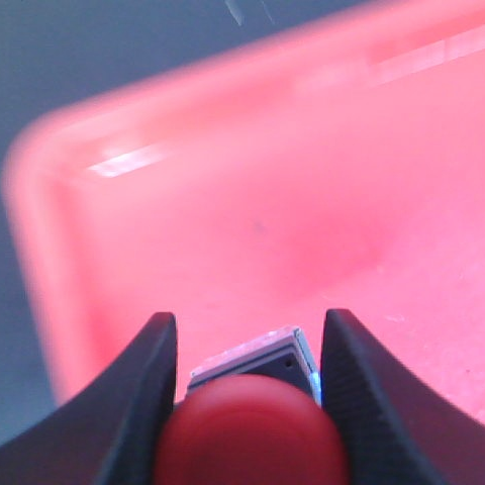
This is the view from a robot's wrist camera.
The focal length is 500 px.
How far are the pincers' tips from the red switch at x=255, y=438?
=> 3.9 cm
